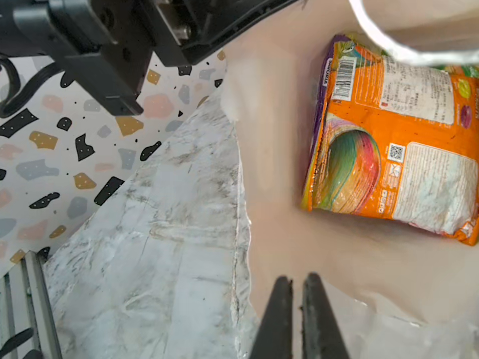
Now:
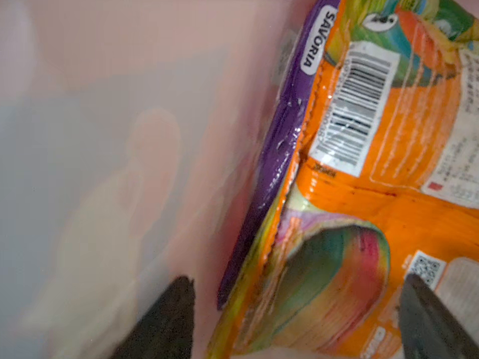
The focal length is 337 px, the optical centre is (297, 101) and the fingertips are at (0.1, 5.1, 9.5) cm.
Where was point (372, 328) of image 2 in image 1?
[380, 191]
